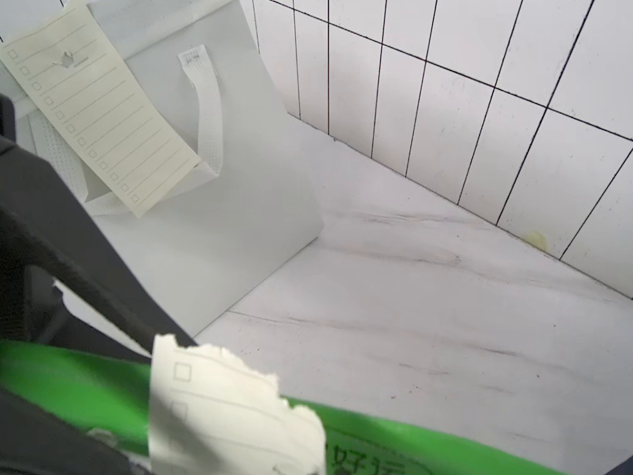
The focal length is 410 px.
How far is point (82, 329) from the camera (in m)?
0.137
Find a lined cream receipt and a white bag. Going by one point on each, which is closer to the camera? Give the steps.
Lined cream receipt: at (65, 62), depth ≈ 28.5 cm
White bag: at (216, 236), depth ≈ 38.2 cm
Depths: 28.5 < 38.2
Closer to the camera: lined cream receipt
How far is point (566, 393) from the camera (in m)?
0.365
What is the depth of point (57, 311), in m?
0.134
